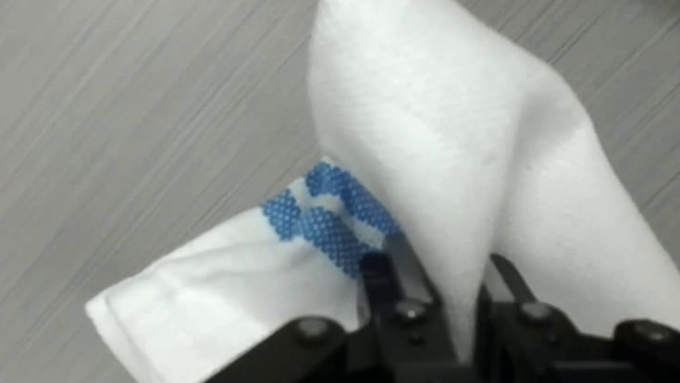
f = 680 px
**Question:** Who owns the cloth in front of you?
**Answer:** I can't tell who owns it from the picture.

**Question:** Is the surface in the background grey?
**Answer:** Yes, the surface in the background is grey.

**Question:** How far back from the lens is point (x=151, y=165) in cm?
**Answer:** 26.7 centimetres

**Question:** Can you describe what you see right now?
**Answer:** I see my black gripper at a white cloth with blue stripes, above a grey surface with fine streaks.

